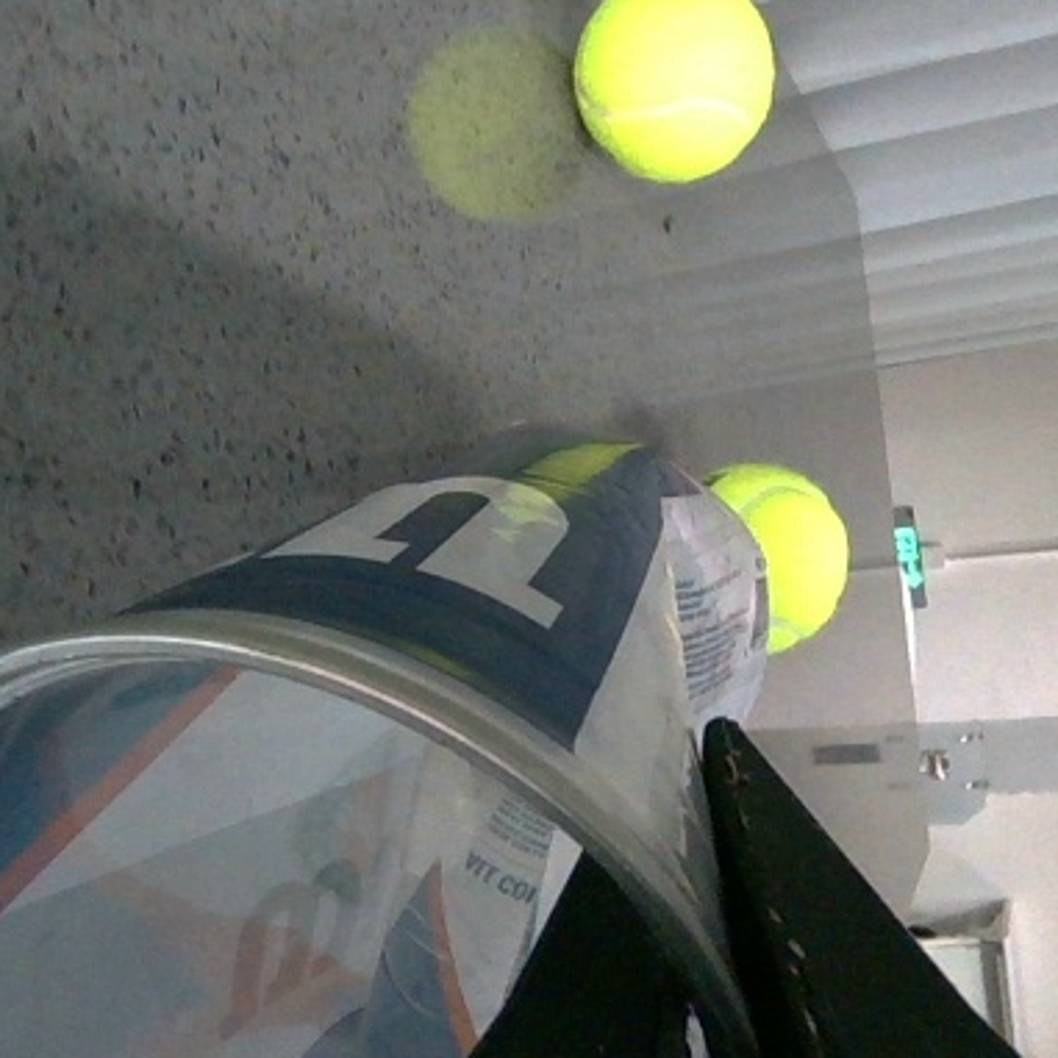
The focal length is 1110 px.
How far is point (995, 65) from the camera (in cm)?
85.1
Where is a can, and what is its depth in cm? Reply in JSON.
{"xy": [473, 665], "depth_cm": 7.6}
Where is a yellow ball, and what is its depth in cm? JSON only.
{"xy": [676, 48], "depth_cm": 34.6}
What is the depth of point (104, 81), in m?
0.170
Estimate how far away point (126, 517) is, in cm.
16.5
